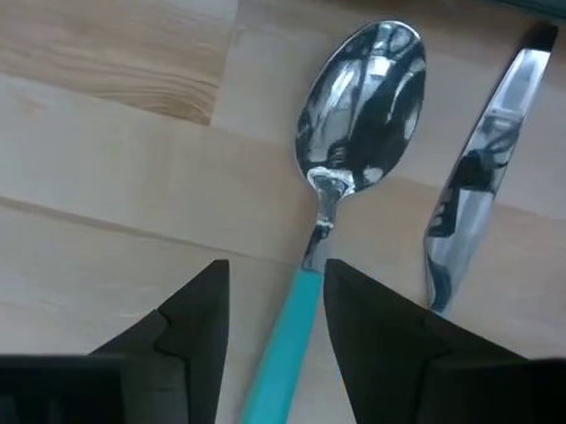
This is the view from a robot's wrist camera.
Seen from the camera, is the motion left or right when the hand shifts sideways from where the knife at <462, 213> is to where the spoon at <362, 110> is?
left

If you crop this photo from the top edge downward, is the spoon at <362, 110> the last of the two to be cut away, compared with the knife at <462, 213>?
no

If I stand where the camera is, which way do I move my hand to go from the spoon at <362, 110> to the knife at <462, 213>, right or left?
right

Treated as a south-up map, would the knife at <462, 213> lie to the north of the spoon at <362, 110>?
yes

